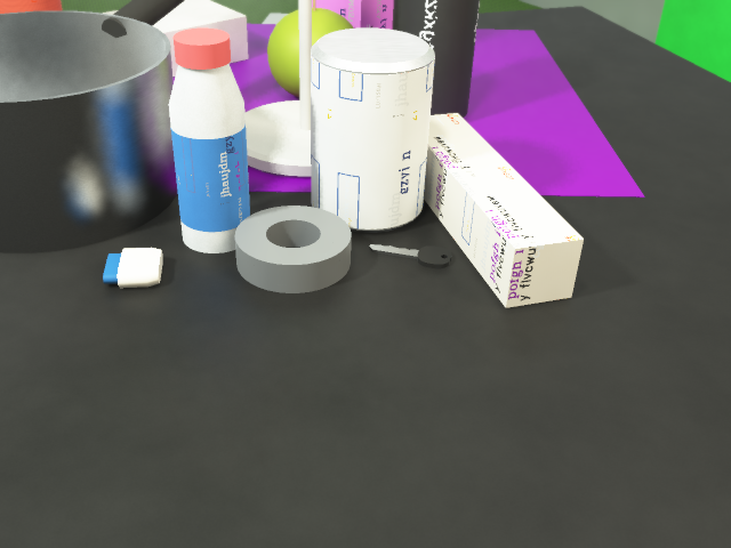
The picture puts the box @ (498,217) at a depth of 45.8 cm.
The plug @ (134,267) and the box @ (498,217) are 20.6 cm apart.
In the depth comparison of the bottle @ (208,142) and the surface at (548,193), the closer one is the bottle @ (208,142).
Looking through the camera, the key @ (422,255) is about 49.4 cm away.
